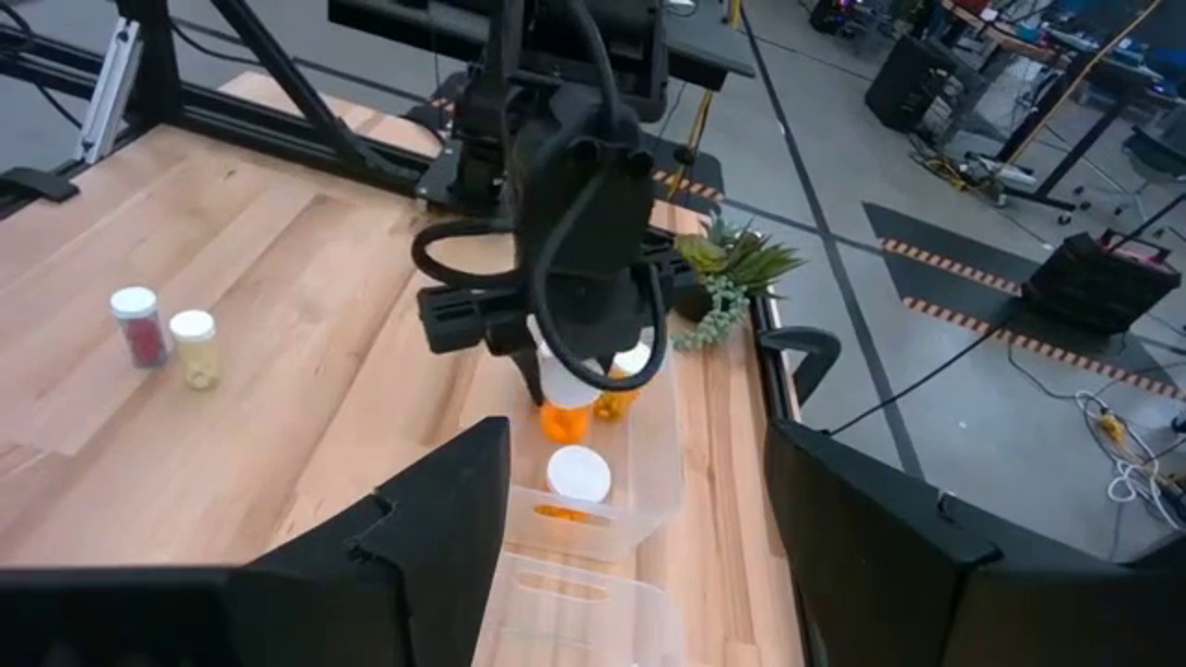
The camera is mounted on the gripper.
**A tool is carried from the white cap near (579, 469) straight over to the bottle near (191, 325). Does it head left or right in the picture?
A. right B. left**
B

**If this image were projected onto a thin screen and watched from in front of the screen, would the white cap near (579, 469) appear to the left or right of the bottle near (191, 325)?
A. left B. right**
B

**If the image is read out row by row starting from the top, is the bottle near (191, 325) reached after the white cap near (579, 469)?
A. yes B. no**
B

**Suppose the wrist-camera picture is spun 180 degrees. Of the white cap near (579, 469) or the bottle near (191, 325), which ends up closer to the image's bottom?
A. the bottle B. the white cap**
A

